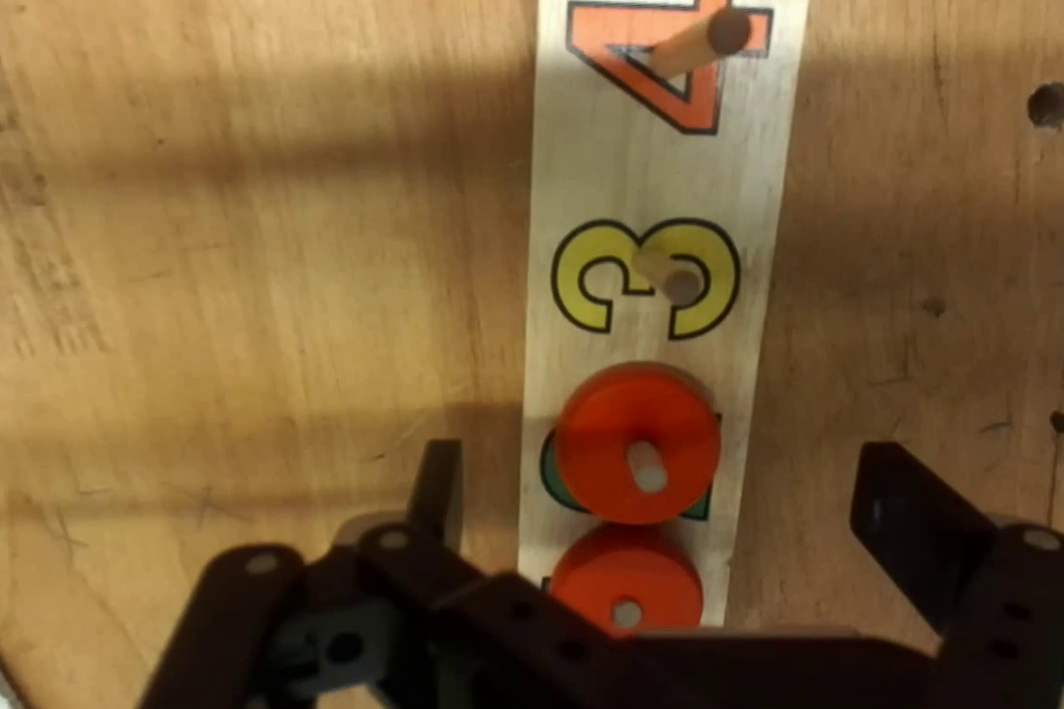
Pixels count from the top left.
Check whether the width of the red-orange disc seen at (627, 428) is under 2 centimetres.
Nope.
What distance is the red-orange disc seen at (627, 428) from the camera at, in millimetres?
~169 millimetres.
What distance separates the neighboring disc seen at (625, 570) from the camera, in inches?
~6.9 inches.
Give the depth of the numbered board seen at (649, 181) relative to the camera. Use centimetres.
~16.6 centimetres.
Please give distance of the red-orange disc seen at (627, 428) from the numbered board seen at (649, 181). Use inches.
~2.2 inches.
